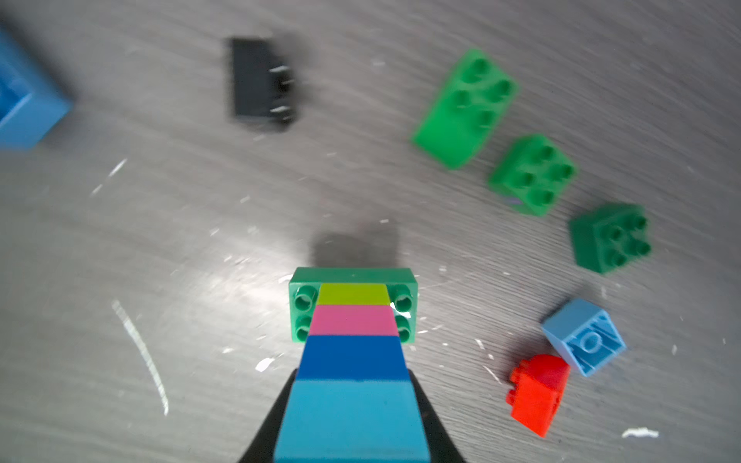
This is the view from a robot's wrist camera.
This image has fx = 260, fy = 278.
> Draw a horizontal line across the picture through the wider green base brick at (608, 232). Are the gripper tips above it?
no
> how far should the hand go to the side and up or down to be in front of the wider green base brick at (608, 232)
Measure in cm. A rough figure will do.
15 centimeters right, then 2 centimeters up
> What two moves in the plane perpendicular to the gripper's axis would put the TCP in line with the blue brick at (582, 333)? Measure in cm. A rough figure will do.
14 centimeters right, then 4 centimeters down
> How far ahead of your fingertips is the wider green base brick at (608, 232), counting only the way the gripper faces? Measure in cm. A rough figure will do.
~7 centimeters
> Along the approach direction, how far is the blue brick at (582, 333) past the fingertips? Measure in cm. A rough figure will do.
~6 centimeters
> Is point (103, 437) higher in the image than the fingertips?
no
